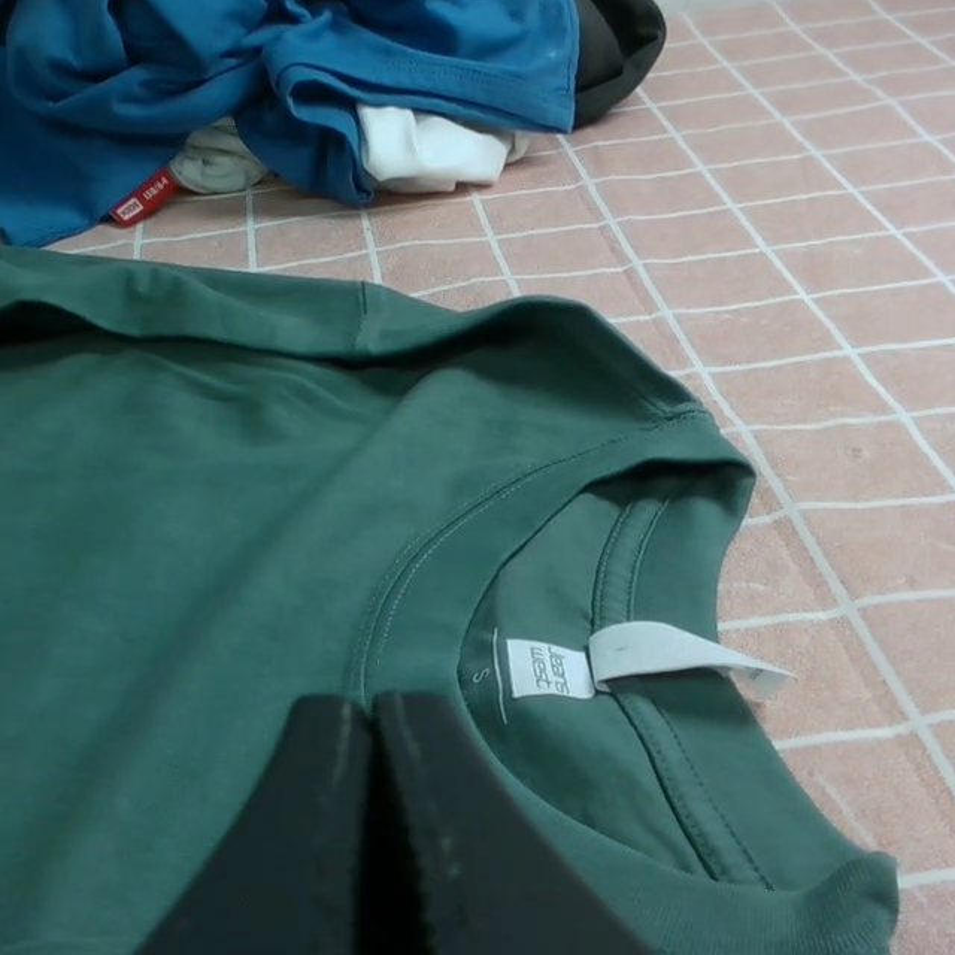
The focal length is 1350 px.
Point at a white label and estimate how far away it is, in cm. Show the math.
Location: (639, 646)
Edges: (588, 648), (778, 667)
Apparent size = sqrt((778 - 588)^2 + (667 - 648)^2) = 191 px
True size: about 4.5 cm
Distance = focal length * true size / apparent size = 1350 * 4.5 / 191 = 31.8 cm
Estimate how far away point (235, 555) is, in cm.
39.0
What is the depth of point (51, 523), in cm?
41.3
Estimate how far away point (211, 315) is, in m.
0.484
